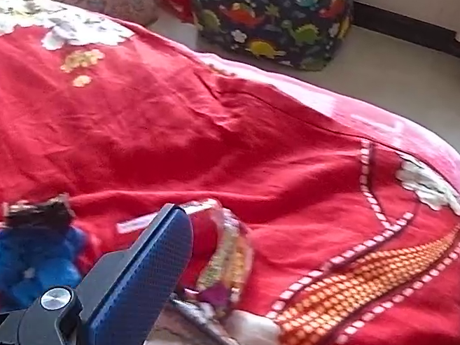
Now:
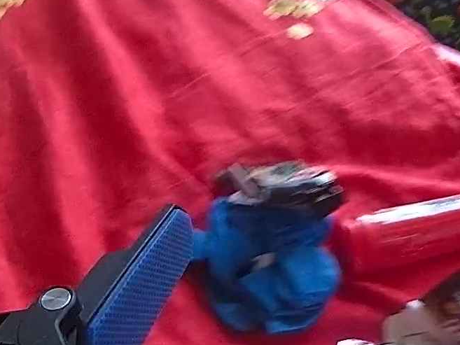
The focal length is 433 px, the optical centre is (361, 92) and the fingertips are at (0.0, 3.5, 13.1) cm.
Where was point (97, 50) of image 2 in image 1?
out of view
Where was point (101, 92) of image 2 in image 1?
out of view
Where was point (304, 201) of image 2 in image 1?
[42, 222]
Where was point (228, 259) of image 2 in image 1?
[3, 275]
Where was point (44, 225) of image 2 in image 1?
out of view
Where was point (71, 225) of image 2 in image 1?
out of view
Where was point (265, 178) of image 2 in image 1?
[15, 207]
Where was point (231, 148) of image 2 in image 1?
[20, 190]
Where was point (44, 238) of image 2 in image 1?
out of view
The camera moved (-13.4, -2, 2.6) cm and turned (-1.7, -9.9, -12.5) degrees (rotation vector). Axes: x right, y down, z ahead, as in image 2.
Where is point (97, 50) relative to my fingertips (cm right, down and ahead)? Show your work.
In image 1: out of view, so can't triangulate
Depth by eye ≈ 25.9 cm
Right of the camera ≈ -18.3 cm
Down from the camera ≈ -2.9 cm
From the fingertips = (right, down, depth) - fingertips = (-18.3, -2.9, 25.9) - (0.0, 3.5, 13.1) = (-18.3, -6.4, 12.8) cm
Between the fingers? no
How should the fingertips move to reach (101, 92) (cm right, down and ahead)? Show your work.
In image 1: out of view, so can't triangulate
Depth by eye ≈ 23.6 cm
Right of the camera ≈ -16.3 cm
Down from the camera ≈ 0.0 cm
From the fingertips = (right, down, depth) - fingertips = (-16.3, 0.0, 23.6) - (0.0, 3.5, 13.1) = (-16.3, -3.5, 10.5) cm
Between the fingers? no
